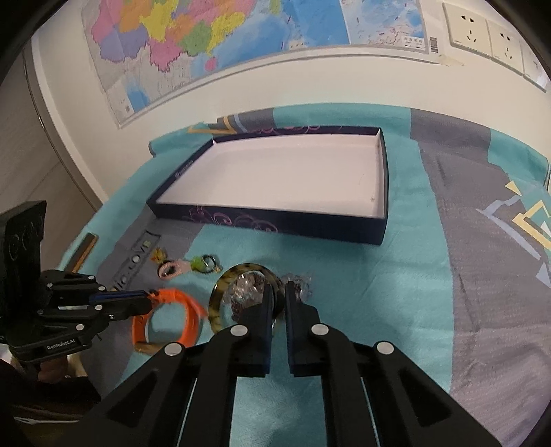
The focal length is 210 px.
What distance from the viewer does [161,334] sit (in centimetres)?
15.5

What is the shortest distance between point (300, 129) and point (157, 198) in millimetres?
239

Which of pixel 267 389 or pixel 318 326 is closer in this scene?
pixel 318 326

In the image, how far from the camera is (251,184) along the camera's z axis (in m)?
0.262

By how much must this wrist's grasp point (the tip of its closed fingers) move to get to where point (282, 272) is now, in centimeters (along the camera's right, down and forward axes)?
(0.3, -0.9, 4.1)

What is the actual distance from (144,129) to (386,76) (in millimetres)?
676

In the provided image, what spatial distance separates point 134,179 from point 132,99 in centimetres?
28.5

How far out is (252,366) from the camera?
0.210ft

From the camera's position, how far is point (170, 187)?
29.1 cm

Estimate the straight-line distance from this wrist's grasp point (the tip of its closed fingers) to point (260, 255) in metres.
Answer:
0.064

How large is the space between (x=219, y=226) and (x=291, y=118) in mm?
259

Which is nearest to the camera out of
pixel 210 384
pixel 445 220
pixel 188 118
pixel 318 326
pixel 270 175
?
pixel 210 384

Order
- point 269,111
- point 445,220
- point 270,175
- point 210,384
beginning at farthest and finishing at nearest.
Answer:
1. point 269,111
2. point 270,175
3. point 445,220
4. point 210,384

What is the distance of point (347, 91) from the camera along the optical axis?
0.287 meters

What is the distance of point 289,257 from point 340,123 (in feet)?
0.912

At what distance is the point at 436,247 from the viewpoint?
143mm

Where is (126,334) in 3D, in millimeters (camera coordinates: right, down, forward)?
(-154, 99, 159)

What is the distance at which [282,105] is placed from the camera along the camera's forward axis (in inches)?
13.87

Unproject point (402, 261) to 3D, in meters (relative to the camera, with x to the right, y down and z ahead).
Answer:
(0.100, 0.019, 0.146)

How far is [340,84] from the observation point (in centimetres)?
28.2

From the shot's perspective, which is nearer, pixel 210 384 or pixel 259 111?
pixel 210 384

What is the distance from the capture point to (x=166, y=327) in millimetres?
158

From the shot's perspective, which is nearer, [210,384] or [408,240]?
[210,384]

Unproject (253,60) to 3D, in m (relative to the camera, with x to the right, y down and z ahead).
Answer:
(-0.044, -0.335, 0.291)

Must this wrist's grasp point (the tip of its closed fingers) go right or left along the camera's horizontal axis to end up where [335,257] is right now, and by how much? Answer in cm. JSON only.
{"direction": "right", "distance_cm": 4.7}

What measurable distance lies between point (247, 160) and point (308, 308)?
272 millimetres

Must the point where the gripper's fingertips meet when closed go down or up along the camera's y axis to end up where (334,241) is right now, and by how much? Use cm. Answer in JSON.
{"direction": "up", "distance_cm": 3.3}
